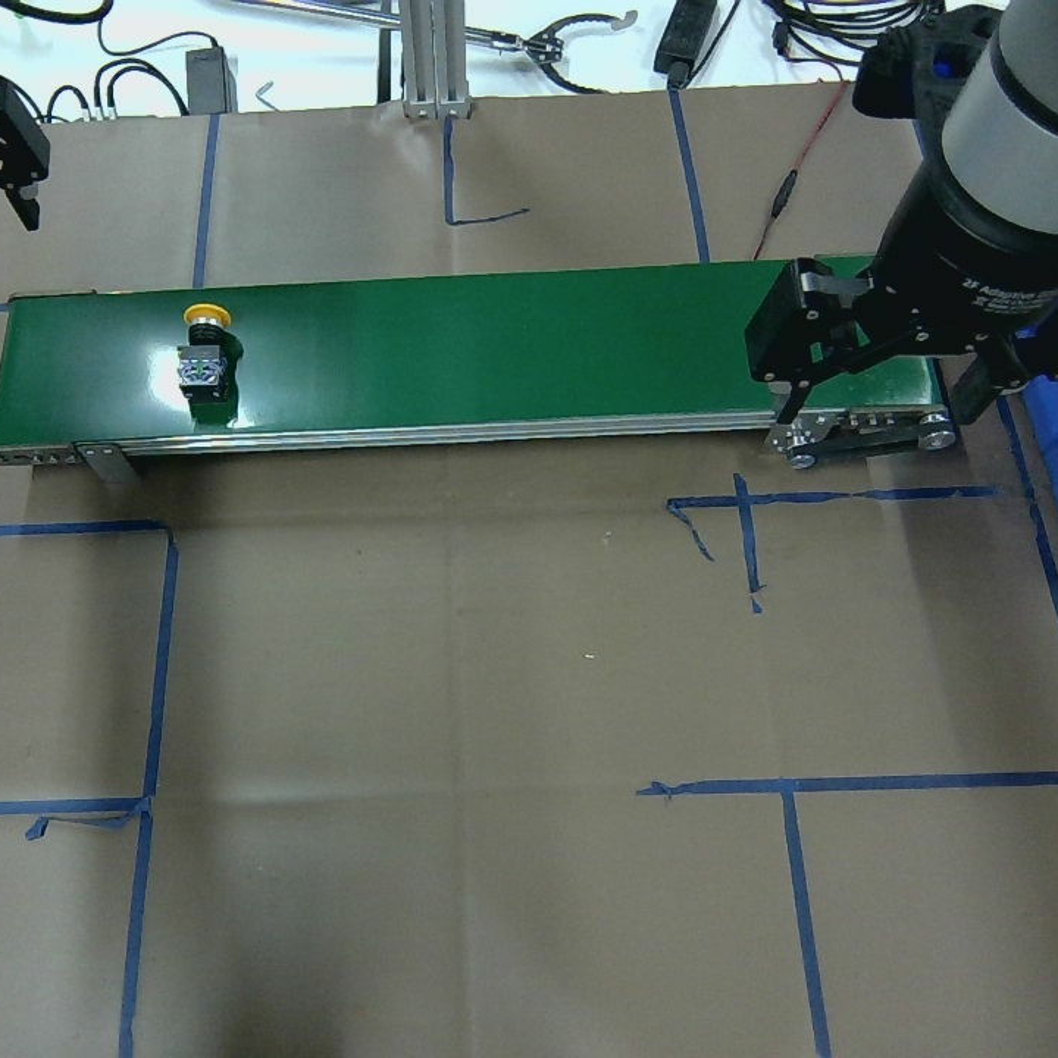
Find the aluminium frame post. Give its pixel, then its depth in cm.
(434, 36), 97.8 cm
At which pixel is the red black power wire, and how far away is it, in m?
(783, 194), 1.004 m
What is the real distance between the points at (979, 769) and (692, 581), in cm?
25.2
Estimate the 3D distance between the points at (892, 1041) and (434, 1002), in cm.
31.5
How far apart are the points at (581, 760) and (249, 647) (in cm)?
28.2
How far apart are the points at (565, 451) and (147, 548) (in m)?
0.373
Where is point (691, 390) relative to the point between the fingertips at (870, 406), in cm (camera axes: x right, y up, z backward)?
-1.6, 5.0, -30.6
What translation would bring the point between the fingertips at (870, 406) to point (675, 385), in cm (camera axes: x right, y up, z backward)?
-2.9, 5.4, -30.8
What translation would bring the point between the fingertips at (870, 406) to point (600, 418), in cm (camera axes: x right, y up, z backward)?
-9.0, 2.7, -30.6
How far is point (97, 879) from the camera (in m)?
0.775
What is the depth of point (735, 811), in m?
0.770
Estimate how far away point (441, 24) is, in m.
0.965
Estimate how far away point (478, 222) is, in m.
1.014
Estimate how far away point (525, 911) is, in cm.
74.6
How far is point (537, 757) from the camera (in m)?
0.797
